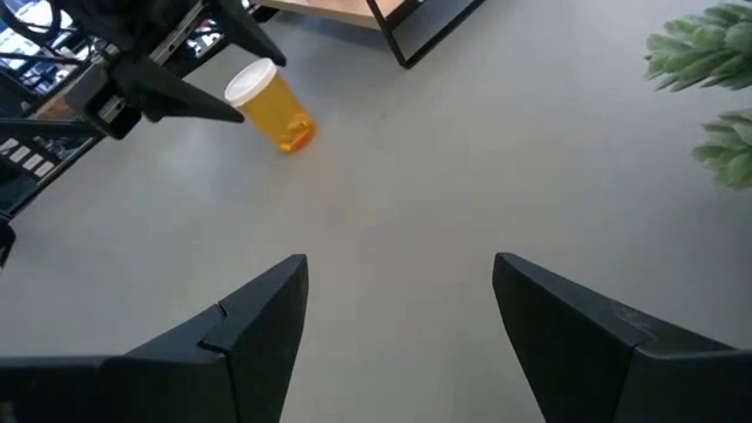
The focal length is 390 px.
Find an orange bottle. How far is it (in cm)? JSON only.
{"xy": [273, 108], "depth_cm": 28.7}
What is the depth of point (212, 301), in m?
0.26
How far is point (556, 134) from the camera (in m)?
0.20
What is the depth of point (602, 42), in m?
0.22
